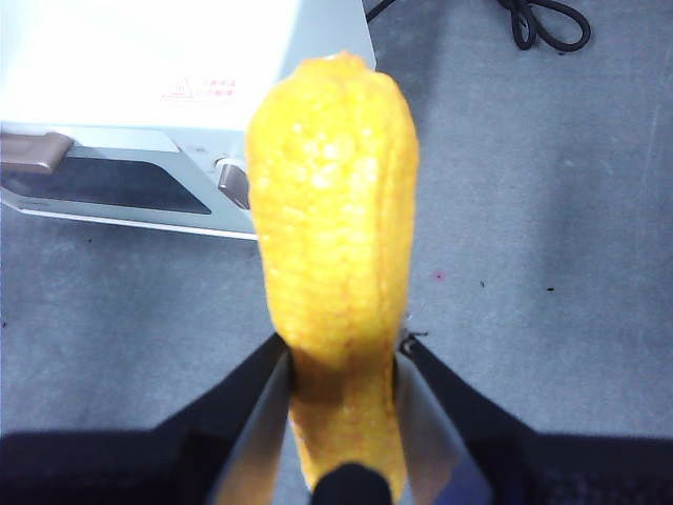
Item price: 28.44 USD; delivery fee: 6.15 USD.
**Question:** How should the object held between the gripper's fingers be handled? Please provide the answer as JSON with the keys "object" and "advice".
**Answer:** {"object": "yellow corn-like object", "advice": "Maintain a steady, moderate grip and lower it gently before releasing it."}

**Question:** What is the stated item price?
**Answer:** 28.44 USD

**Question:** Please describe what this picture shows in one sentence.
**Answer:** The picture shows a gripper holding a bumpy yellow object resembling an ear of corn above a grey surface, beside a white appliance with a handle and a knob.

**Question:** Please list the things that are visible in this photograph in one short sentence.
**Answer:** A yellow corn-like object, a white oven-like appliance, a black cord and dark gripper fingers are visible on a grey surface.

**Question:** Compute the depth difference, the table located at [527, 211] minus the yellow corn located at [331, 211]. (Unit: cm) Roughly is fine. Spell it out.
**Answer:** Thirty-three centimetres

